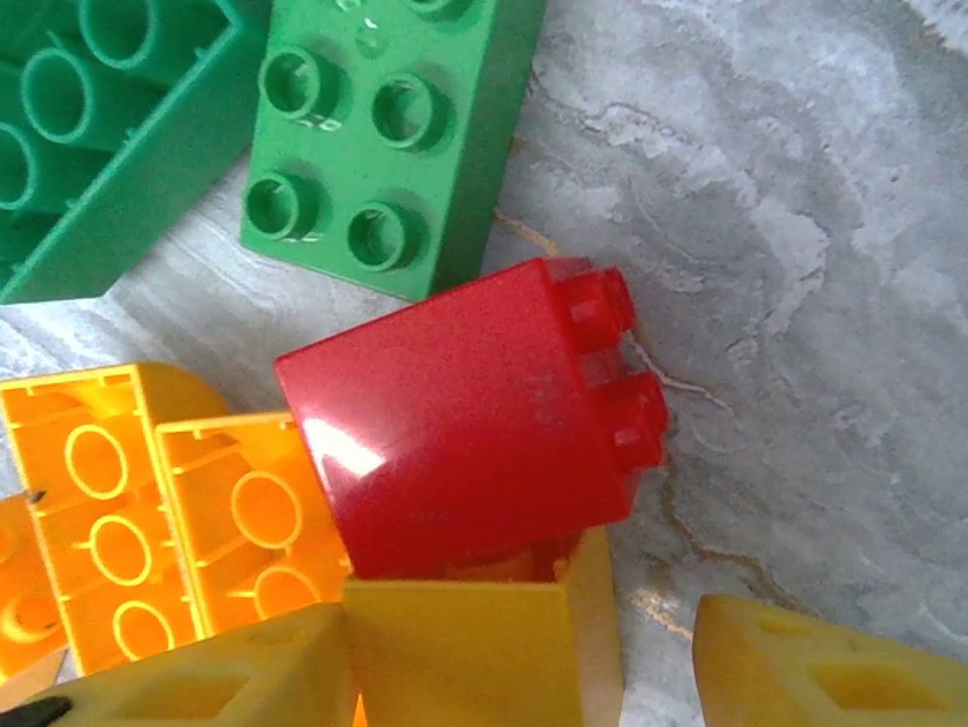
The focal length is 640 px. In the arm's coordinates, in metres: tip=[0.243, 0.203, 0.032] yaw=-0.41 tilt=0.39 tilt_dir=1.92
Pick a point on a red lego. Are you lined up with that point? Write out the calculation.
Red lego: pixel (477, 422)
Spot straight below the gripper: (528, 630)
Offset right in the image: about -0.002 m
Offset up in the image: about 0.034 m
Image right, in the arm's axes = (cos(yaw), sin(yaw)) = (cos(-0.41), sin(-0.41)) = (0.917, -0.399)
Image up, in the arm's axes = (-sin(yaw), cos(yaw)) = (0.399, 0.917)
Move = offset right * image right + offset up * image up = -0.002 * (0.917, -0.399) + 0.034 * (0.399, 0.917) = (0.012, 0.032) m
Goal = tip + move = (0.243, 0.203) + (0.012, 0.032) = (0.255, 0.235) m
Length of the move = sqrt(0.012^2 + 0.032^2) = 0.034 m
Lined up (within 0.02 m)? 0.034 >= 0.02, so no
